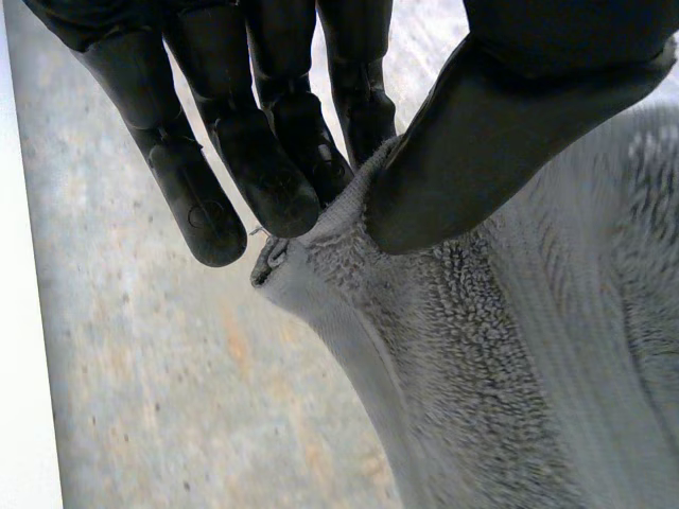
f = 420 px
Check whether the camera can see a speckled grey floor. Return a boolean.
True

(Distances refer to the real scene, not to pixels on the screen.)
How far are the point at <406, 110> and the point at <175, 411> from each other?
Approximately 563 millimeters

